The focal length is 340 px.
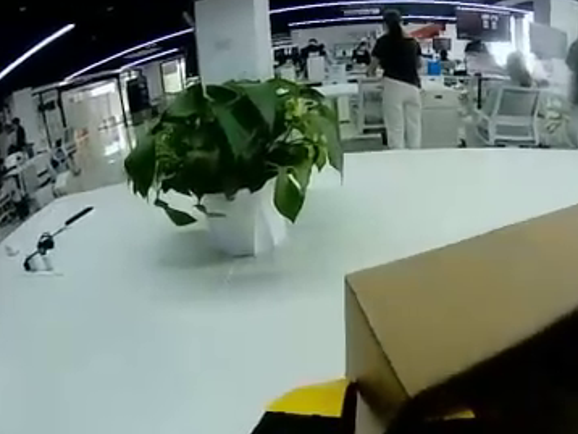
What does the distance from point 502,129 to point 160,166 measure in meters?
2.658

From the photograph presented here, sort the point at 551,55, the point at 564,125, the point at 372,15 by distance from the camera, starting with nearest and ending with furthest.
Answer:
the point at 564,125
the point at 551,55
the point at 372,15

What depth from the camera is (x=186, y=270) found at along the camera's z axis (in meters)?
0.575

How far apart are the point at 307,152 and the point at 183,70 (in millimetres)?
5253

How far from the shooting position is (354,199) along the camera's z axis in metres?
0.718

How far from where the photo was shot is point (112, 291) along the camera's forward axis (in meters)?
0.552

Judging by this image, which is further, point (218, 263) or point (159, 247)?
point (159, 247)

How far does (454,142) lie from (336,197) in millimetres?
2445

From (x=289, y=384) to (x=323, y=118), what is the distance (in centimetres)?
39.1

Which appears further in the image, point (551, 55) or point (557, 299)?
point (551, 55)

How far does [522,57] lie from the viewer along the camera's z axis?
6.444 feet

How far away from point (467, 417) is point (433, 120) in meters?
2.983

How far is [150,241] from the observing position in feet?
2.302

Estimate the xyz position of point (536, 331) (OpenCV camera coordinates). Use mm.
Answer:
(63, 31, 68)

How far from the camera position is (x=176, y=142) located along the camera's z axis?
473mm

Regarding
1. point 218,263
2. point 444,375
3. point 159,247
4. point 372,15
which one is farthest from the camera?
point 372,15

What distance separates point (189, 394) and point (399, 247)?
0.383 meters

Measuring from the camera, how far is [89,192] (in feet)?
3.856

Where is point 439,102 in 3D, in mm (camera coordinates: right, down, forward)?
(1259, -1008, 2607)

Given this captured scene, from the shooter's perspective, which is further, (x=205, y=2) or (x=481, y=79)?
(x=205, y=2)

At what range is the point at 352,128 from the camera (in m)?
3.176

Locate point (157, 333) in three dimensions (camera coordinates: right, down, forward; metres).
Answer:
(-0.194, 0.159, 0.441)

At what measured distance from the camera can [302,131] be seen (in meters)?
0.532
